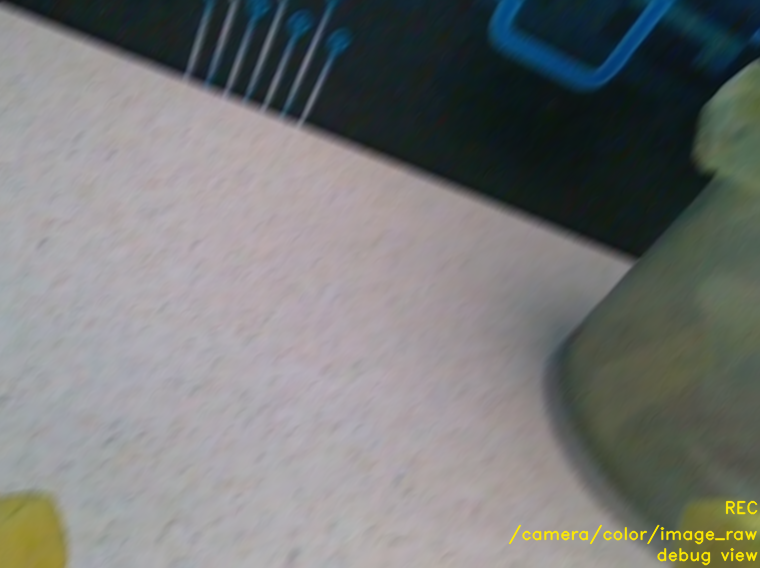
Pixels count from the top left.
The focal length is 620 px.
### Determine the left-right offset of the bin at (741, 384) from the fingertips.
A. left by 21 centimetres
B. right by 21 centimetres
B

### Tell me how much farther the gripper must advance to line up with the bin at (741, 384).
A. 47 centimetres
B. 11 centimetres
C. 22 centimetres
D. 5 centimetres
C

